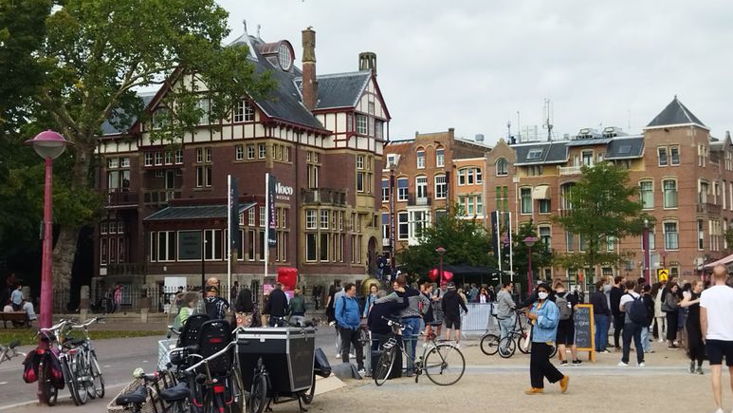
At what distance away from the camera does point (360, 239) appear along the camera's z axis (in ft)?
221

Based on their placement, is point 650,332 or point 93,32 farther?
point 93,32

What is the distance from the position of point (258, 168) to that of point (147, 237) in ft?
25.1

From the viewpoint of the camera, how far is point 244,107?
61.6 meters

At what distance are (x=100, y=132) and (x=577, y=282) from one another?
129ft

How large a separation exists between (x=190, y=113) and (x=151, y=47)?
3.90m

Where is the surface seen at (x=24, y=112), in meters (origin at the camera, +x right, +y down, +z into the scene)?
(-14.08, -3.86, 44.16)

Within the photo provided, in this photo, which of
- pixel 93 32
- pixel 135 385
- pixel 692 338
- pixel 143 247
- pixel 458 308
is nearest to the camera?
pixel 135 385

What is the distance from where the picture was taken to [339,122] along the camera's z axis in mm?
66364

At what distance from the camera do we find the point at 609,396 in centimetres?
1685

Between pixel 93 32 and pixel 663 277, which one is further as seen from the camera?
pixel 93 32

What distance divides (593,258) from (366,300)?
153 feet

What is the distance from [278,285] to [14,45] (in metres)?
19.7

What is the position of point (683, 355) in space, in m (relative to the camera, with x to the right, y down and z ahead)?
(7.57, 3.56, 26.35)

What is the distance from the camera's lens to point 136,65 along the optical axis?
51.3m

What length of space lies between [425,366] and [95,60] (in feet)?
115

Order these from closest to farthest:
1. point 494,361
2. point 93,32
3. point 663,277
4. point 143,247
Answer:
point 494,361 → point 663,277 → point 93,32 → point 143,247

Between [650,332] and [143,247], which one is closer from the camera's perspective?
[650,332]

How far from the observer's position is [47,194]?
53.1 feet

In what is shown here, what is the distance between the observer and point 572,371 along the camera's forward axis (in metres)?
22.0

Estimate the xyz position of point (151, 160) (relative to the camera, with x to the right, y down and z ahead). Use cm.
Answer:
(-1295, -274, 6489)

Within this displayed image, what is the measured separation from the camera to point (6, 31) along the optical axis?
36.1m

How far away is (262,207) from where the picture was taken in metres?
60.3
